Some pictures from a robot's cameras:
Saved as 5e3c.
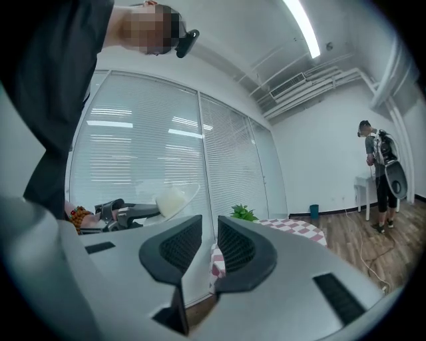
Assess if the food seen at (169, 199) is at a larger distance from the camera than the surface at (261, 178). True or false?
False.
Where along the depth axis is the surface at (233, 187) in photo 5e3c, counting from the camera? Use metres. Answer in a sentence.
That's 1.11 m.
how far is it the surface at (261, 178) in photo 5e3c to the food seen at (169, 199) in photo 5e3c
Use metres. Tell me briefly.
Roughly 1.60 m in a straight line.
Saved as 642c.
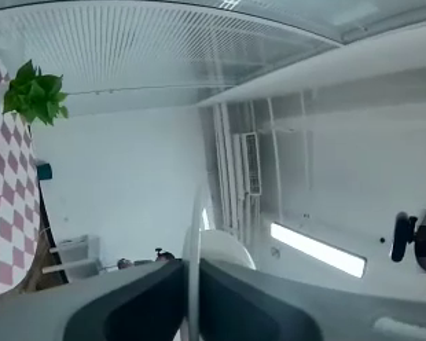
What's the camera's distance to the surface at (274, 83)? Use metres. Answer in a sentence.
It's roughly 1.99 m from the lens.
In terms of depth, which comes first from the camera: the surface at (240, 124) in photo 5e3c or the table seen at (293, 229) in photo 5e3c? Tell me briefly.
The table seen at (293, 229) in photo 5e3c, I think.
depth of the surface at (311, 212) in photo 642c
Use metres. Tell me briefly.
Depth: 2.78 m.
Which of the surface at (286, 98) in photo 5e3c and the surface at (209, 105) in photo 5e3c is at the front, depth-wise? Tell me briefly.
The surface at (209, 105) in photo 5e3c, it seems.
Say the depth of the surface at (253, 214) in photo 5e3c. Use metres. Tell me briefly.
Maybe 1.23 m.
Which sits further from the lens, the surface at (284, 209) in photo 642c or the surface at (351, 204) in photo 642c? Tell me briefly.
the surface at (284, 209) in photo 642c
